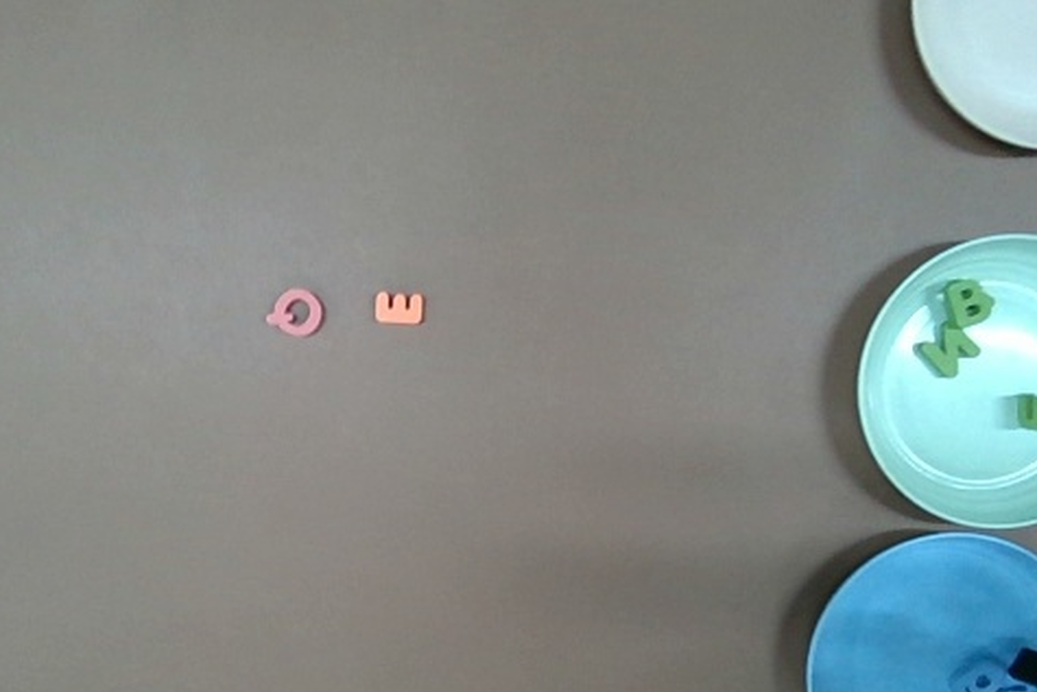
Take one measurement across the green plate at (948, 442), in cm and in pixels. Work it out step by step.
True span ≈ 19.8 cm
Edges: (994, 236), (994, 527)
Span in pixels = 527 − 236 = 291 px
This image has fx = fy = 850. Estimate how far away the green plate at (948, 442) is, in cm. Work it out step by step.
Depth = focal length × true span / span in pixels = 850 × 19.8 / 291 = 57.8 cm
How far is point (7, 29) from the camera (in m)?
0.58
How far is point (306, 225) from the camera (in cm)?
58.9
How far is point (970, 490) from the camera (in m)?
0.59
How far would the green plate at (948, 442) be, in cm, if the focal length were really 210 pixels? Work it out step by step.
Depth = focal length × true span / span in pixels = 210 × 19.8 / 291 = 14.3 cm
